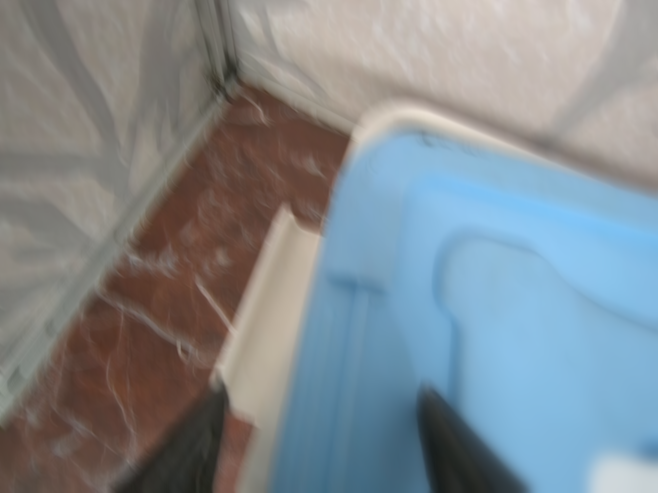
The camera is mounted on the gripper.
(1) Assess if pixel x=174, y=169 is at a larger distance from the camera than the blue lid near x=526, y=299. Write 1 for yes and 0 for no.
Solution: 1
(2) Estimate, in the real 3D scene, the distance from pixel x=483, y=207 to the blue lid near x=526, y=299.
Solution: 3.9 centimeters
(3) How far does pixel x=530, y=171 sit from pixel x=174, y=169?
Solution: 31.6 centimeters
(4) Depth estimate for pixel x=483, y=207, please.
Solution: 12.3 centimeters
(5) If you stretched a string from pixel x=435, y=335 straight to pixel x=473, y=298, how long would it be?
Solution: 2.3 centimeters
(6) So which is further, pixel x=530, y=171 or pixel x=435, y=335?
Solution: pixel x=530, y=171
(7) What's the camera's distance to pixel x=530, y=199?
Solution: 12.0 centimeters
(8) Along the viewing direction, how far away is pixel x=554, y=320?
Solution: 11.5 centimeters
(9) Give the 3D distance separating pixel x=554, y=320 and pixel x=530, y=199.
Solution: 4.7 centimeters
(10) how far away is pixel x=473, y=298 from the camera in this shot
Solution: 11.0 centimeters
